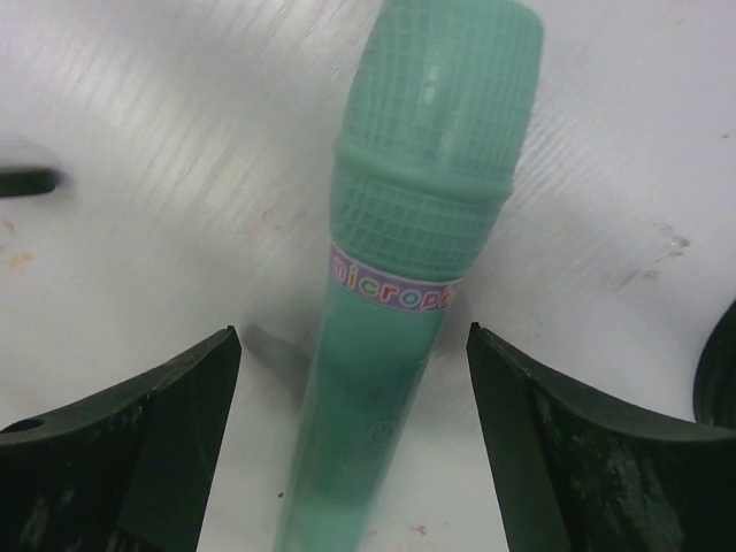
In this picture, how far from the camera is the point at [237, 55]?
12.7 cm
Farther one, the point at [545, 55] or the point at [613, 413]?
the point at [545, 55]
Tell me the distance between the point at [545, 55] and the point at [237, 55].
8.7 cm
